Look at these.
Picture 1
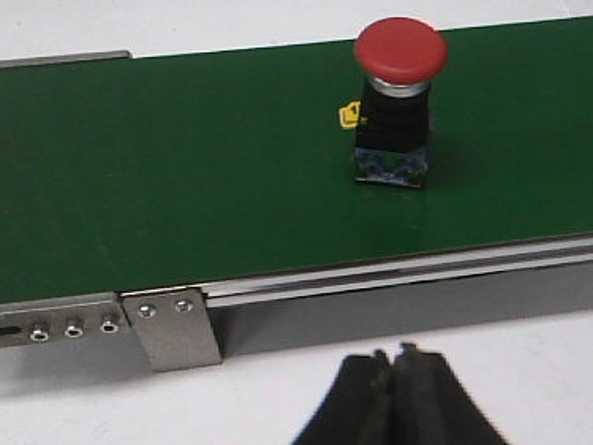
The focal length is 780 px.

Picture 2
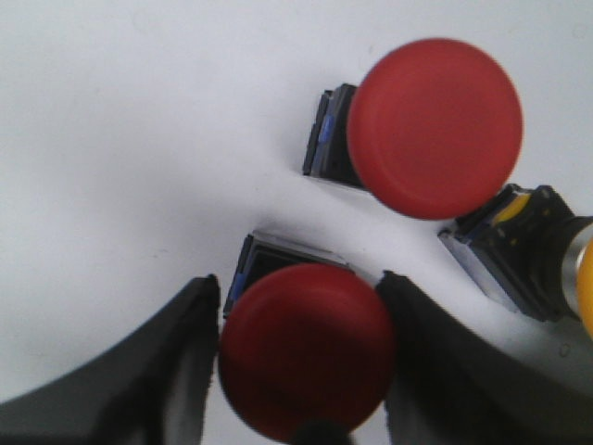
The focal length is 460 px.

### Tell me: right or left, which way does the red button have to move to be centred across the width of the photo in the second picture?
left

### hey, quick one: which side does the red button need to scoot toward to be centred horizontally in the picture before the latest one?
left

